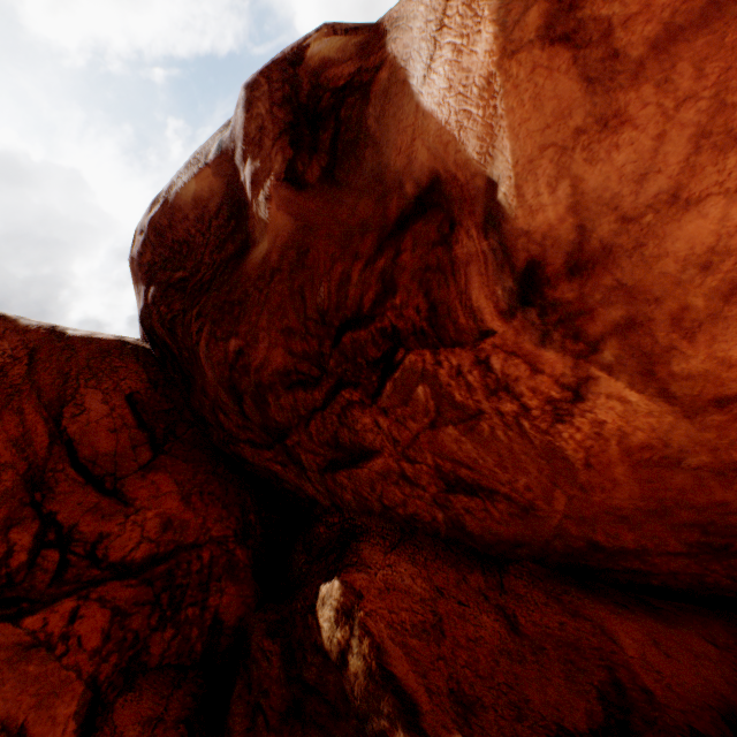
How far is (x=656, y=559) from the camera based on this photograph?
5898 millimetres

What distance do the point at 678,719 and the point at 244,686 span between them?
6.62 meters

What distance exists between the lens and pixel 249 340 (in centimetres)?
834

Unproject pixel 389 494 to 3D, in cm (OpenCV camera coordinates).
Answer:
(43, 257, 751)

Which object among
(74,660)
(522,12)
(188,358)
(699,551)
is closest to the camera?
(522,12)

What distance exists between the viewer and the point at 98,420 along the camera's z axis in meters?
9.42

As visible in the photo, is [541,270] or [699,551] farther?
[699,551]

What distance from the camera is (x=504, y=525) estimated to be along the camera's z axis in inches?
263

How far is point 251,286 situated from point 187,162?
5.05 metres

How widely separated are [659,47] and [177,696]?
11.2 m

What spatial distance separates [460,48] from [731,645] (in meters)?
9.63

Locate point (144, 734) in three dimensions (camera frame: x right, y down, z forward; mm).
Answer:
(-3635, 5934, 5980)

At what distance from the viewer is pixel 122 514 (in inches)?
330

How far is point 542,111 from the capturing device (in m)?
3.96

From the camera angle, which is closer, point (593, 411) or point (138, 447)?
point (593, 411)

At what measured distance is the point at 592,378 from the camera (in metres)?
4.42

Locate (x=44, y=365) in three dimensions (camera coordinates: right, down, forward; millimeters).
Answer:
(-8240, -73, 9367)

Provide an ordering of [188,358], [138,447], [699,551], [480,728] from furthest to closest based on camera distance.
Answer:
[188,358]
[138,447]
[699,551]
[480,728]

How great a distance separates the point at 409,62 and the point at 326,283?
3585 millimetres

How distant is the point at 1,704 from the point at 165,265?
9.88 metres

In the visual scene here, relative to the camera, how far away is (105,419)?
31.4ft

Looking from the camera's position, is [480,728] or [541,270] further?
[480,728]

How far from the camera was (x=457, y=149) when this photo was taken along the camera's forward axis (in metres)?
4.97
